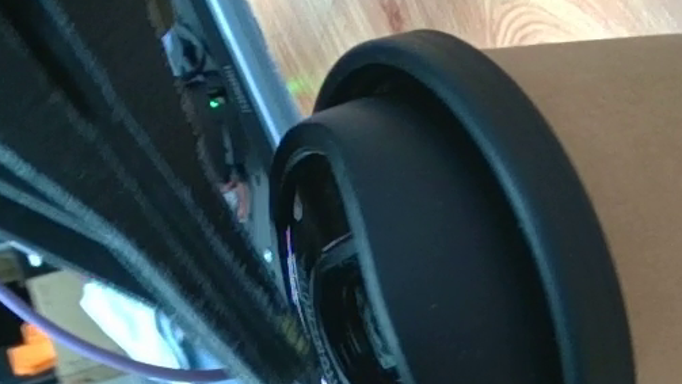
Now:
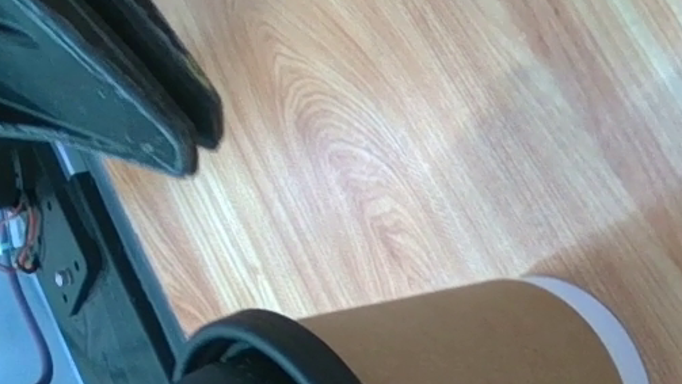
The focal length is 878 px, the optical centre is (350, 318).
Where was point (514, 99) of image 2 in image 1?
out of view
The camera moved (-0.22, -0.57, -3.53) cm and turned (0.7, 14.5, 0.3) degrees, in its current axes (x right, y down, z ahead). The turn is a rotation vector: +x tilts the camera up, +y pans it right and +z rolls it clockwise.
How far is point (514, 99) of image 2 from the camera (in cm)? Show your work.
Same point in image 1: out of view, so can't triangulate
Estimated depth ≈ 22.3 cm
